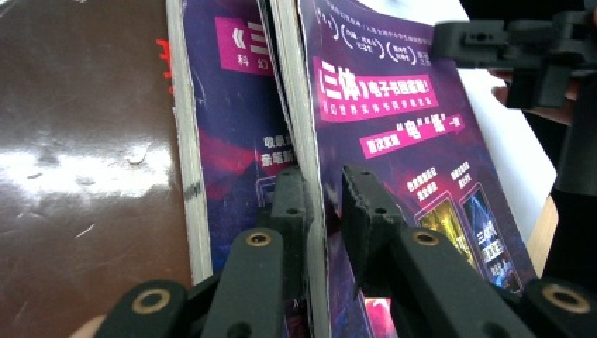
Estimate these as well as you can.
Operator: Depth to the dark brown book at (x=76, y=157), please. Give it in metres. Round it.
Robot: 0.09 metres, roughly.
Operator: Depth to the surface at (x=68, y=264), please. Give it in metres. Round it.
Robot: 0.08 metres, roughly.
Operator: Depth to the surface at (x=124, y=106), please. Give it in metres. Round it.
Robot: 0.10 metres, roughly.
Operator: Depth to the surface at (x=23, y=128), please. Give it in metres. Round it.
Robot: 0.08 metres, roughly.
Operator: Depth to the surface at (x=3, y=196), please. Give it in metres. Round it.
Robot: 0.08 metres, roughly.
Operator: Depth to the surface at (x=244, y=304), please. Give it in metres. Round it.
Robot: 0.05 metres, roughly.
